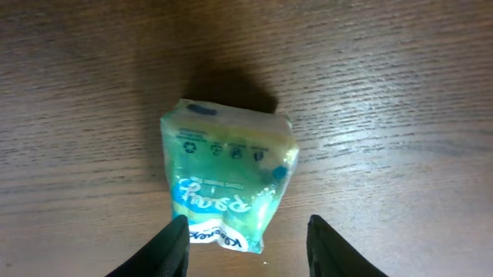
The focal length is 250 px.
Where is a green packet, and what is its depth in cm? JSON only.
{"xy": [232, 149], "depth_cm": 9.1}
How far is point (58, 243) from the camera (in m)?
0.18
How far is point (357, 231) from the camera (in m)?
0.18
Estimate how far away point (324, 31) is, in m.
0.10
